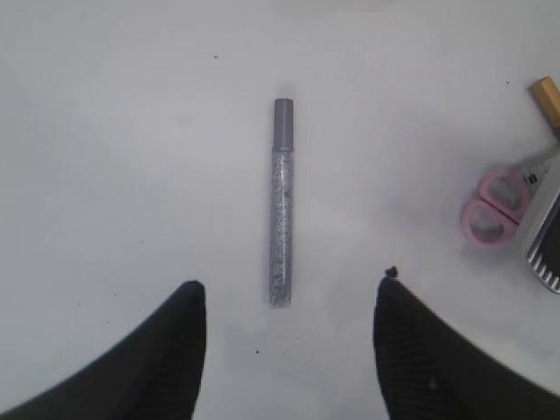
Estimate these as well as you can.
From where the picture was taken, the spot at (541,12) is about 0.29 m away.
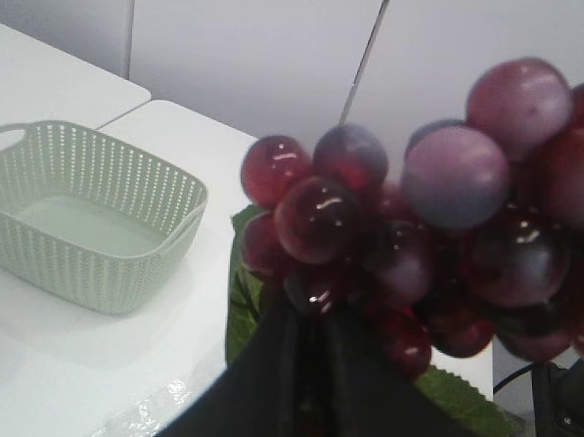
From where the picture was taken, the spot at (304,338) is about 0.10 m away.
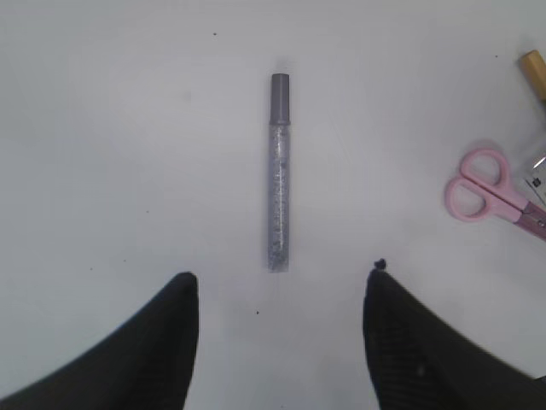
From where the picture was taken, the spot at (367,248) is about 0.29 m away.
